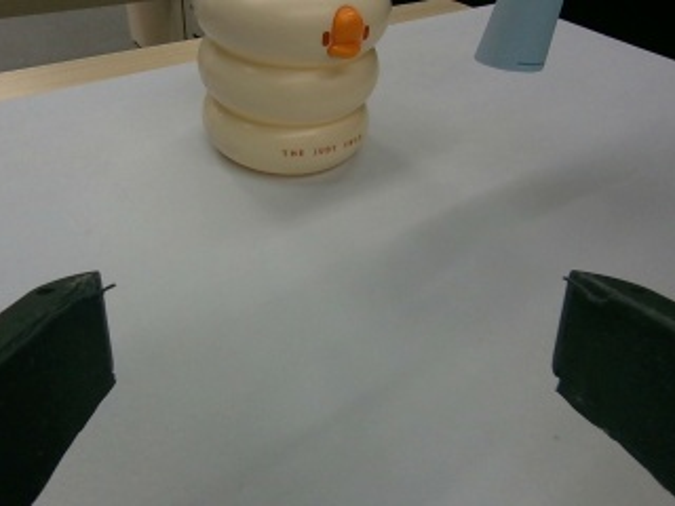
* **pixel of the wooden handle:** can't see any wooden handle
* **the small orange beak depth estimate (inches):** 8.3
